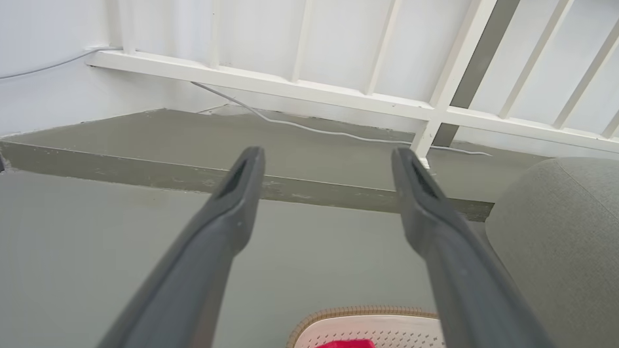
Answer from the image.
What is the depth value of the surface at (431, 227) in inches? about 3.0 inches
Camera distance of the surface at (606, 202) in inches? about 19.0 inches
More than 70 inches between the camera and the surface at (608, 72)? no
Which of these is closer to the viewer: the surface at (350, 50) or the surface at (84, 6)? the surface at (84, 6)
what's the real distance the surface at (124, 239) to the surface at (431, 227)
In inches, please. about 27.1 inches
